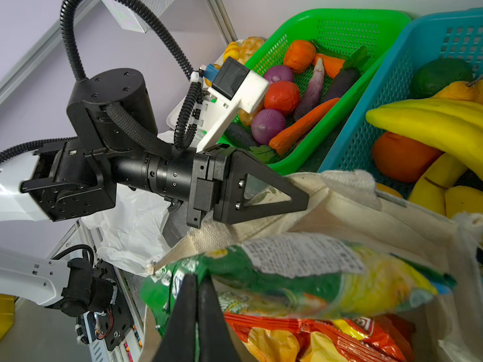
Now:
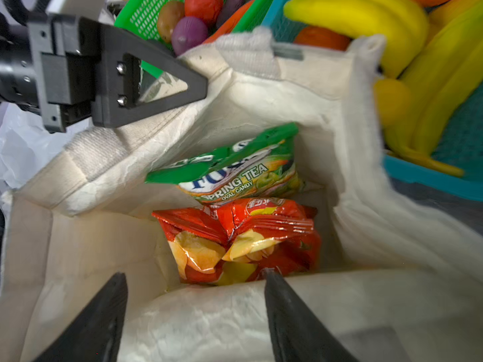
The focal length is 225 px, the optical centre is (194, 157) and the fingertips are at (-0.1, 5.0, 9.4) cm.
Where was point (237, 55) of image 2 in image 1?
[340, 186]
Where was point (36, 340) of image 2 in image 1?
out of view
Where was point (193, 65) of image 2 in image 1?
[296, 182]
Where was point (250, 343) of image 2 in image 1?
out of view
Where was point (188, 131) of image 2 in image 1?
[284, 234]
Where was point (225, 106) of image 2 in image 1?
[319, 212]
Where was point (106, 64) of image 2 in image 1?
[231, 180]
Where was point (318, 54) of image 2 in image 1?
[421, 211]
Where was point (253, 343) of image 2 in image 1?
out of view
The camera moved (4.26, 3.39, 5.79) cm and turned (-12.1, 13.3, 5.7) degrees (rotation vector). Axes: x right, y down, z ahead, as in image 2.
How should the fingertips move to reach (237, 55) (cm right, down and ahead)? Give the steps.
In image 1: (340, 186)
Lens distortion: small, but non-square pixels can throw off triangulation
Depth ≈ 14.8 cm
Right of the camera ≈ 2.8 cm
Down from the camera ≈ -6.3 cm
From the fingertips = (right, down, depth) - fingertips = (2.8, -6.3, 14.8) - (-0.1, 5.0, 9.4) = (2.9, -11.3, 5.4) cm
Between the fingers? no
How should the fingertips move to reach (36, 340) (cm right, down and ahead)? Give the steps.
In image 1: out of view, so can't triangulate
Depth ≈ 15.7 cm
Right of the camera ≈ -11.1 cm
Down from the camera ≈ 12.0 cm
From the fingertips = (right, down, depth) - fingertips = (-11.1, 12.0, 15.7) - (-0.1, 5.0, 9.4) = (-11.0, 7.0, 6.3) cm
Between the fingers? no
